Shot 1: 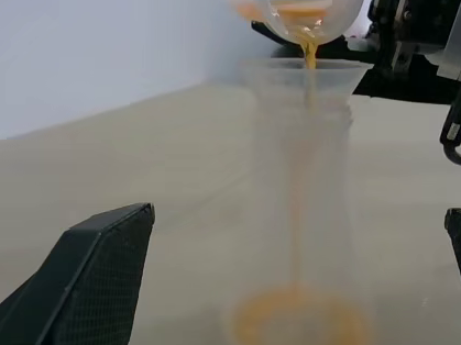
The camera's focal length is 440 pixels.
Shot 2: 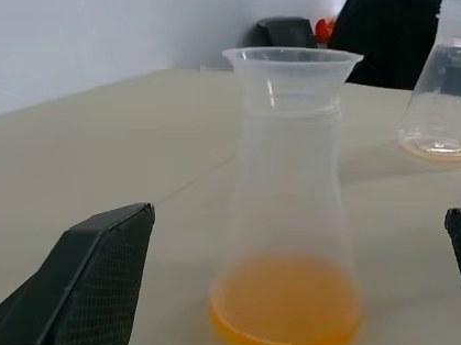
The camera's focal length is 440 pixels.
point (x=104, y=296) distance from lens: 73 millimeters
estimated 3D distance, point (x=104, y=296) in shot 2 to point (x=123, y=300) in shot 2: 9 millimeters
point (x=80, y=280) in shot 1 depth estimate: 66 millimeters
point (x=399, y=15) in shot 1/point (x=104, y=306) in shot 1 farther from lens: Point (x=399, y=15) in shot 1
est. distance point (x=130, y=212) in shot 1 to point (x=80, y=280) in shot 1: 30 millimeters
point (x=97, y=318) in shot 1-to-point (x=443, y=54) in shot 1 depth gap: 131 millimeters
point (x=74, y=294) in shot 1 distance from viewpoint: 64 millimeters
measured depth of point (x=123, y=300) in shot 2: 81 millimeters
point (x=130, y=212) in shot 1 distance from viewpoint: 95 millimeters
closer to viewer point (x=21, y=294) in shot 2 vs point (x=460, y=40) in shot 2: Point (x=21, y=294) in shot 2
